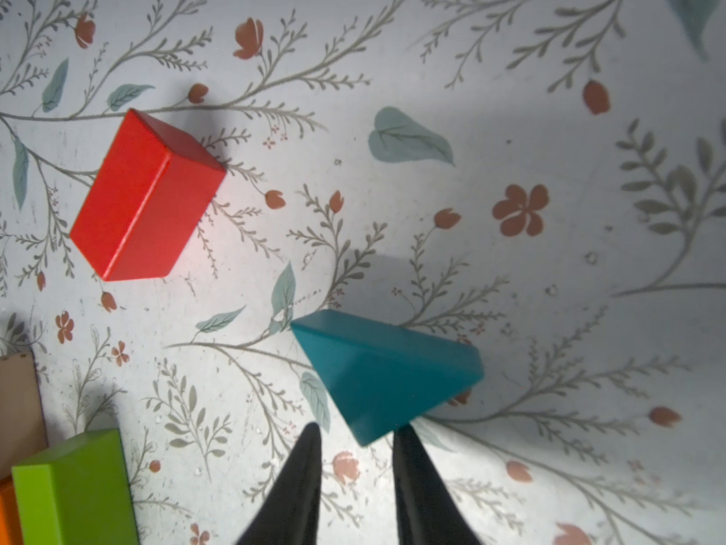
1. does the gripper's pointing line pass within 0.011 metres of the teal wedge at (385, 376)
Nope
